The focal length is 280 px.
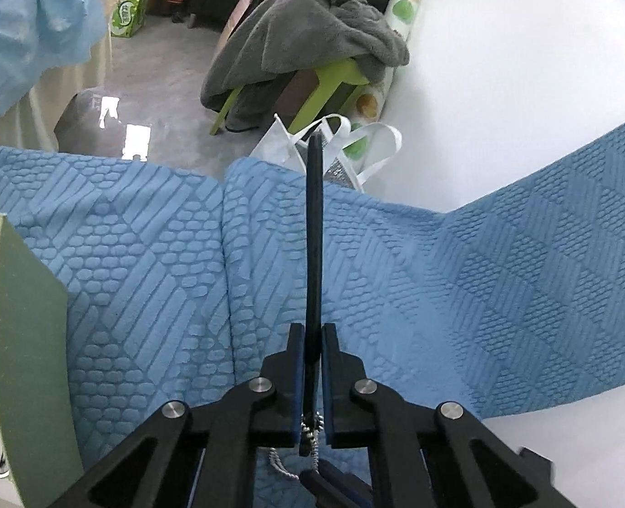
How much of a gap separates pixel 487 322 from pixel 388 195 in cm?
44.6

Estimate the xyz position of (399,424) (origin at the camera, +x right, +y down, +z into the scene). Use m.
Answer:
(0.023, 0.045, 0.062)

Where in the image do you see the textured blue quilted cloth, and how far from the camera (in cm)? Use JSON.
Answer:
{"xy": [520, 278], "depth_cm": 32.5}

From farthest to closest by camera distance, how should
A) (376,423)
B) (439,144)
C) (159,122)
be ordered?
(159,122) > (439,144) > (376,423)

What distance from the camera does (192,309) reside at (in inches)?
7.26

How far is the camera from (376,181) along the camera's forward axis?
75.1 cm

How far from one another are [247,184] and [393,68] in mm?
719

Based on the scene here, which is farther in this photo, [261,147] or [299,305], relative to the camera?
[261,147]

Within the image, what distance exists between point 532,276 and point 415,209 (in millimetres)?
209

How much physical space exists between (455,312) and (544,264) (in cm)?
15.8

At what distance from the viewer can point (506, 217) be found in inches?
13.55

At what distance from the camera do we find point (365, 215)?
338 millimetres

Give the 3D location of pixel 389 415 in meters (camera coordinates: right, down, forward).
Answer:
(0.021, 0.044, 0.066)

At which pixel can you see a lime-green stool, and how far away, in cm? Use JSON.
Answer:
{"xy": [339, 73], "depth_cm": 50.8}

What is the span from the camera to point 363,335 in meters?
0.266

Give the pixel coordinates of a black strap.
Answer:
[313,251]

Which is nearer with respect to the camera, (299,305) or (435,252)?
(299,305)

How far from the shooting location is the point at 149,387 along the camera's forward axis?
0.487 feet

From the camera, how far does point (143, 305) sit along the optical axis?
168mm

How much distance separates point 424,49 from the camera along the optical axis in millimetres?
600
